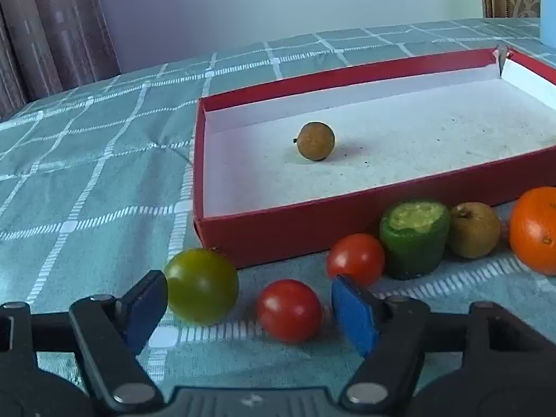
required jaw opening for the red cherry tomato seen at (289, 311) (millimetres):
26
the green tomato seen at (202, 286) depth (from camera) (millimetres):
160
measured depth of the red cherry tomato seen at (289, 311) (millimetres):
147
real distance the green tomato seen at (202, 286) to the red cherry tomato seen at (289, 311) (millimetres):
38
